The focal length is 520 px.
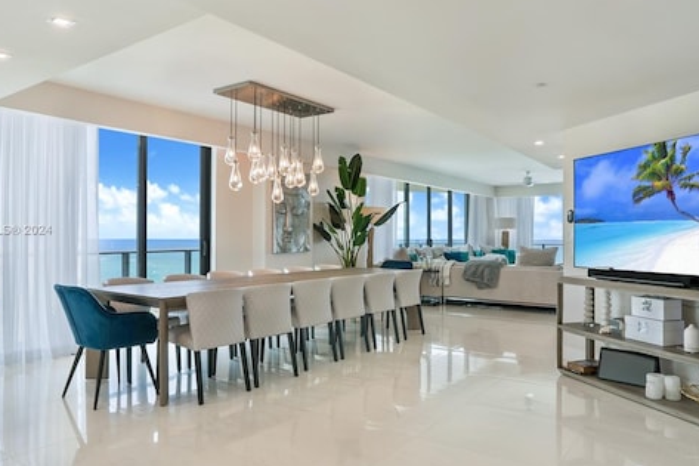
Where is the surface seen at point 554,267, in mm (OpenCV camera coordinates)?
(3302, 547, 8410)

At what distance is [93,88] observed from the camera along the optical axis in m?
4.97

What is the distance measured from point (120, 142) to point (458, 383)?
8.18 metres

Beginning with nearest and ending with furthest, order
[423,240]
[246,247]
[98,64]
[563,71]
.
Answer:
[563,71] < [98,64] < [246,247] < [423,240]

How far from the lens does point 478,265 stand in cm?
845

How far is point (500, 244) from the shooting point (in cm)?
1444

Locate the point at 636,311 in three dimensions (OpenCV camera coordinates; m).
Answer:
(2.12, 0.58, 3.89)

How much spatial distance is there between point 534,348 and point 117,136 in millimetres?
7799

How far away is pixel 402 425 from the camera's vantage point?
317 cm

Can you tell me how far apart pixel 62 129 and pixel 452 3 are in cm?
438

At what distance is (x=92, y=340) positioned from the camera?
3.57 meters

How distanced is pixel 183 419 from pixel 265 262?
4.30m

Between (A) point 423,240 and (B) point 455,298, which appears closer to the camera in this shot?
(B) point 455,298

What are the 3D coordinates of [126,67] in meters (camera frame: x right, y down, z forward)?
(-1.92, -1.42, 4.38)

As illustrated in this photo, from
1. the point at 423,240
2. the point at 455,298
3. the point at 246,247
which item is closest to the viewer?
the point at 246,247

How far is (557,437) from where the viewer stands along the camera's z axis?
3.02 meters

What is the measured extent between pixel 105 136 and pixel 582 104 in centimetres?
763

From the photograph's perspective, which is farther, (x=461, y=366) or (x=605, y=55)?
(x=461, y=366)

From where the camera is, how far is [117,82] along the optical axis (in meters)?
4.79

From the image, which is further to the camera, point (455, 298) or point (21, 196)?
point (455, 298)

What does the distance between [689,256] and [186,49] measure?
3901 millimetres

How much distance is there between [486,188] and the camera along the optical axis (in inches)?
592

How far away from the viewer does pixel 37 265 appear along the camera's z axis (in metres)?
4.99
